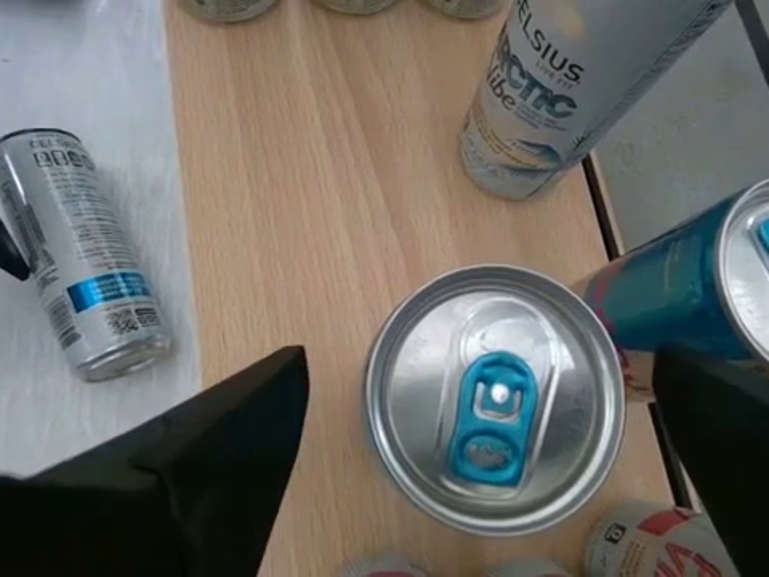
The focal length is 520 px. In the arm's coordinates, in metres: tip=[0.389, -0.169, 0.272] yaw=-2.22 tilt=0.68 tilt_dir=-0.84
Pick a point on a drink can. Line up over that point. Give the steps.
Drink can: pixel (494, 406)
Where the gripper would land: (475, 376)
Gap right in the picture ≈ 0.003 m
Gap up in the picture ≈ -0.006 m
Picture right, in the arm's axes = (cos(yaw), sin(yaw)) = (cos(-2.22), sin(-2.22)) = (-0.605, -0.797)
Picture up, in the arm's axes = (-sin(yaw), cos(yaw)) = (0.797, -0.605)
Move = gap right × picture right + gap up × picture up = 0.003 × (-0.605, -0.797) + (-0.006) × (0.797, -0.605) = (-0.007, 0.001) m
Goal = tip + move = (0.389, -0.169) + (-0.007, 0.001) = (0.382, -0.168) m
Length of the move = √((-0.007)² + 0.001²) = 0.007 m
Lined up before the move (within 0.02 m)? 0.007 < 0.02, so yes
